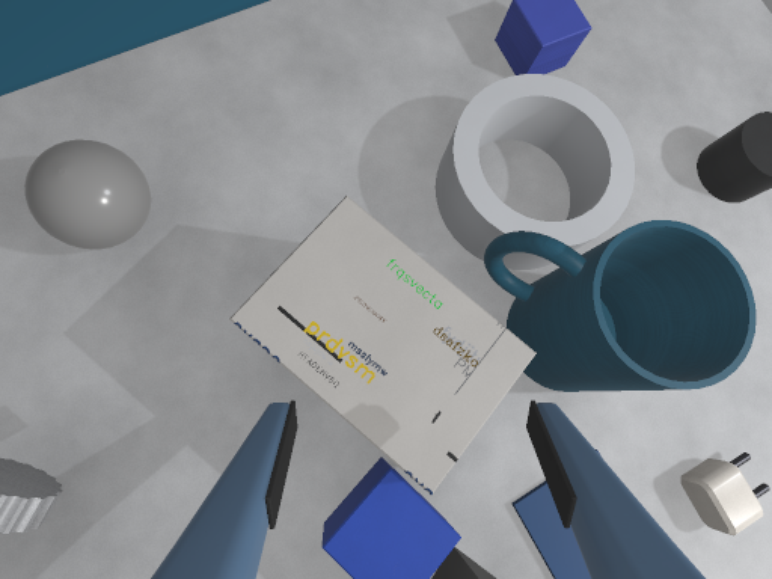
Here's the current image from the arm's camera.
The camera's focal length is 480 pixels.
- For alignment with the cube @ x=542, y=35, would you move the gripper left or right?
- right
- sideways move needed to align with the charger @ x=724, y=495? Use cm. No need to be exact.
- right by 17 cm
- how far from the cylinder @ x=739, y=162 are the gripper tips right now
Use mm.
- about 279 mm
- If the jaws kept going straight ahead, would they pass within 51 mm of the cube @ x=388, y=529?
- no
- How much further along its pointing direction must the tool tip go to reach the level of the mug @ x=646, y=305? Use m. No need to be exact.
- about 0.11 m
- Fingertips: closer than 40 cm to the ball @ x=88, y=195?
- yes
